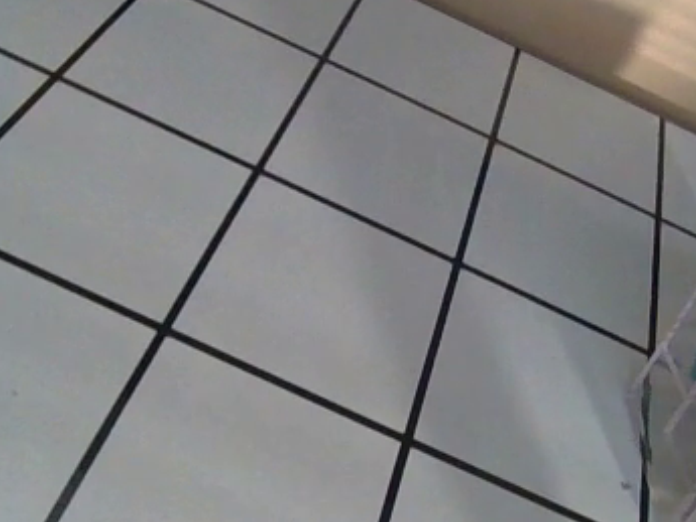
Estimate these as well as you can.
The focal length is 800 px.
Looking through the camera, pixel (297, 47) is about 431 mm away.
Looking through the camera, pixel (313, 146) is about 385 mm away.
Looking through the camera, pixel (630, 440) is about 332 mm away.
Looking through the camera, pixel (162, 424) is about 267 mm away.
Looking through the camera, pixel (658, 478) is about 322 mm away.
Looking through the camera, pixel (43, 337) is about 273 mm away.
